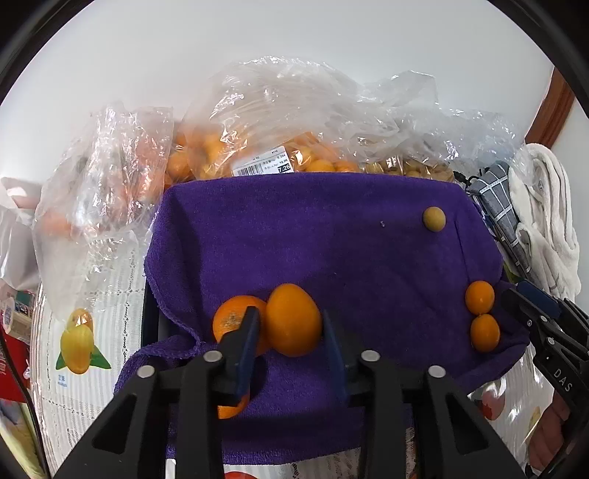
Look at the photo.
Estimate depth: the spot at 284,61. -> 6.6 in, roughly.
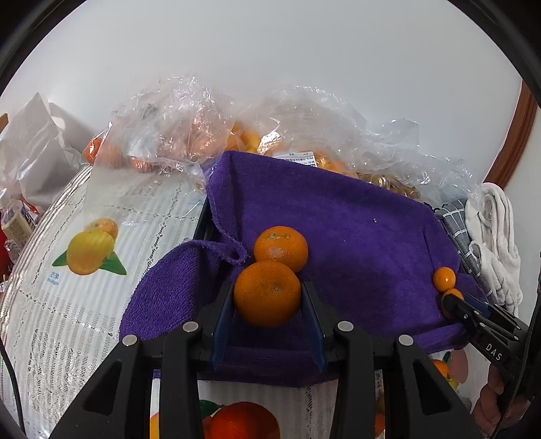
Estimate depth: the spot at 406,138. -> 10.0 in, roughly.
